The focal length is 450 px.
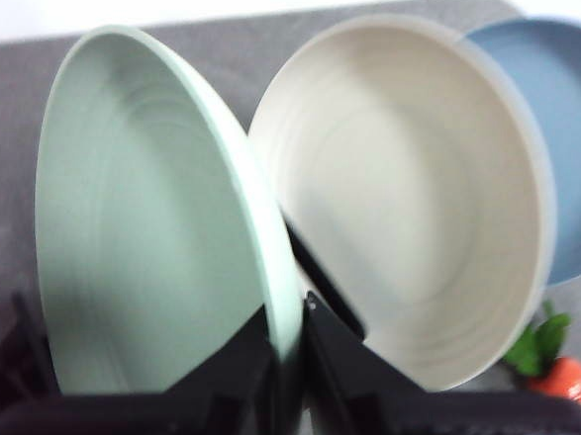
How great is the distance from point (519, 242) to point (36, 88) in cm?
41.7

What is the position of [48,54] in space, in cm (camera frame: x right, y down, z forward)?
(-23.8, -16.0, 44.4)

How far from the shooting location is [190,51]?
20.17 inches

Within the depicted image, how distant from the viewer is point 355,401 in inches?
2.73

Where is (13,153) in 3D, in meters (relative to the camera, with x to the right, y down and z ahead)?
(-0.223, -0.051, 0.365)

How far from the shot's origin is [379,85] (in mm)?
242

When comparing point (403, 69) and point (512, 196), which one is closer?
point (512, 196)

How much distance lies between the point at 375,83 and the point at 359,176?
5.8cm

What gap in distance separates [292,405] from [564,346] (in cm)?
38.7

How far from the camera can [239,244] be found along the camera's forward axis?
15.4 cm

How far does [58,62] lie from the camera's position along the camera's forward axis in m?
0.441

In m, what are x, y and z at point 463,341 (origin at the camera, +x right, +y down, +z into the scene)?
(0.086, 0.062, 0.224)

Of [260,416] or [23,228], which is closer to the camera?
[260,416]

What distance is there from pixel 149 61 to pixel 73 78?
46mm

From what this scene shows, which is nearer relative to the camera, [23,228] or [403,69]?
[403,69]

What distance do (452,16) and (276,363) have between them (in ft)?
2.549

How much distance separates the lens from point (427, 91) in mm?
221

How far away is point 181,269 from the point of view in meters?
0.184

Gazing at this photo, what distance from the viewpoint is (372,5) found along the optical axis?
0.692 metres

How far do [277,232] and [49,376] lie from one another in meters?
0.188

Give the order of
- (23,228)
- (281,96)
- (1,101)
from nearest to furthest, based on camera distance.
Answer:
(281,96) → (23,228) → (1,101)

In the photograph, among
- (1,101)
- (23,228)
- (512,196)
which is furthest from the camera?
(1,101)

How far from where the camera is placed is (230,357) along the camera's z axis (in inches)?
3.43
